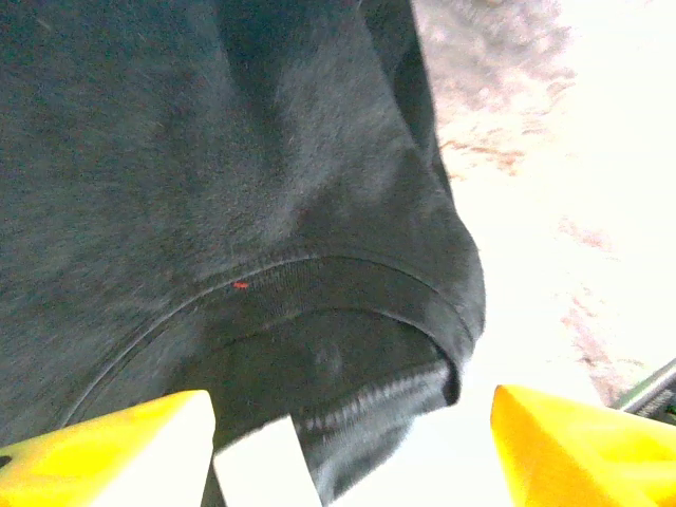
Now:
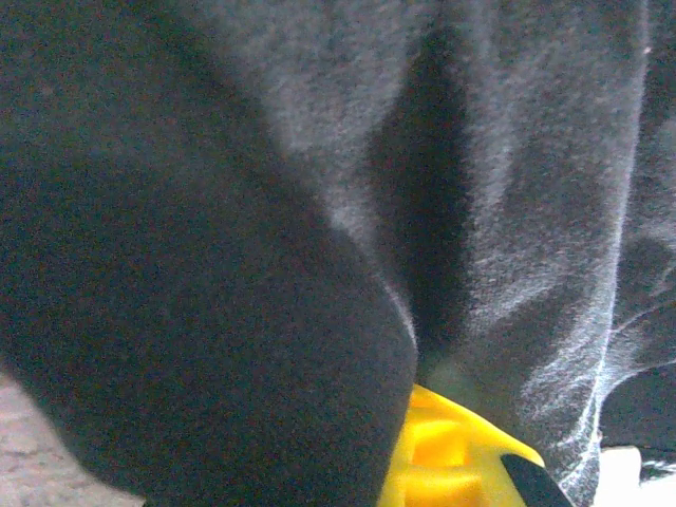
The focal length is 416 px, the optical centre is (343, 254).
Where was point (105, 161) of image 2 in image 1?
out of view
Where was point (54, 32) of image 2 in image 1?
out of view
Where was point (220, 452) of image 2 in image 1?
on the gripper
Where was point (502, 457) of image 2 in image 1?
on the gripper
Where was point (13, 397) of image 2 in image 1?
out of view
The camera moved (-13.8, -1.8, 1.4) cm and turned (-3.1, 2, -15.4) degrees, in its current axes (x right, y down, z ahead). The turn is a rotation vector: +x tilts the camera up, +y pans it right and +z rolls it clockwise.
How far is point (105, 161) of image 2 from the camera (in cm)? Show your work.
Match in image 1: out of view, so can't triangulate
Depth by eye ≈ 6.9 cm
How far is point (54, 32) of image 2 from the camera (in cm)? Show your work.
Match in image 1: out of view, so can't triangulate
Depth by eye ≈ 6.3 cm
